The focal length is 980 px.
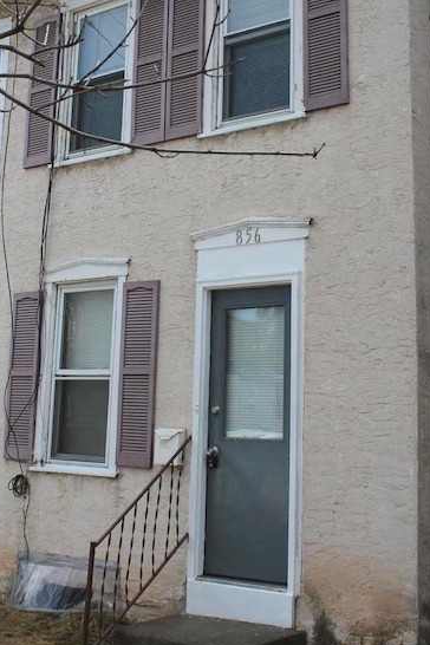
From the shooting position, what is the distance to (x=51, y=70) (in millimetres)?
8750

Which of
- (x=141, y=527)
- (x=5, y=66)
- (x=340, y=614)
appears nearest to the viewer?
(x=340, y=614)

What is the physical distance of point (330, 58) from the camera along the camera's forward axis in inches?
273

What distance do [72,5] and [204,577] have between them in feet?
16.9

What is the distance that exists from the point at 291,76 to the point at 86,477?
356 centimetres

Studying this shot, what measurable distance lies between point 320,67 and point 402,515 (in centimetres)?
315

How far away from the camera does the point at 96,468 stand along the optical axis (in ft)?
26.1

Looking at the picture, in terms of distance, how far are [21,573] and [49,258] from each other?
263 cm

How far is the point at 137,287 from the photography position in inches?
307

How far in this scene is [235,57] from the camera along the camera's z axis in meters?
7.68

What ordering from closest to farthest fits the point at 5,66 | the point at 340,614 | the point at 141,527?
the point at 340,614 < the point at 141,527 < the point at 5,66

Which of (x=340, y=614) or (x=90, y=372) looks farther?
(x=90, y=372)

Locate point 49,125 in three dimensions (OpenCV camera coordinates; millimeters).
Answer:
(-1512, -1786, 8754)

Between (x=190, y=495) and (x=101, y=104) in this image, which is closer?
(x=190, y=495)

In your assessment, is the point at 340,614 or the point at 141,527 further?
the point at 141,527

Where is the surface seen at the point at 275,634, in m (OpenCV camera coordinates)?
(0.38, 1.97, 6.42)

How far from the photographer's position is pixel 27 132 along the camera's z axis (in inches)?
351

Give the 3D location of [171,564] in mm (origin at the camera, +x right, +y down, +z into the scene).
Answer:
(-317, 1756, 7356)

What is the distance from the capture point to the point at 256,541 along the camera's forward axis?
700 cm

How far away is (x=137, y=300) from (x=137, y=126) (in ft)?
4.90

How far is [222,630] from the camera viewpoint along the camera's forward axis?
21.6ft

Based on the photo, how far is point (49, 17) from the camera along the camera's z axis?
8.94 m

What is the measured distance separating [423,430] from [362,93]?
2.34 m
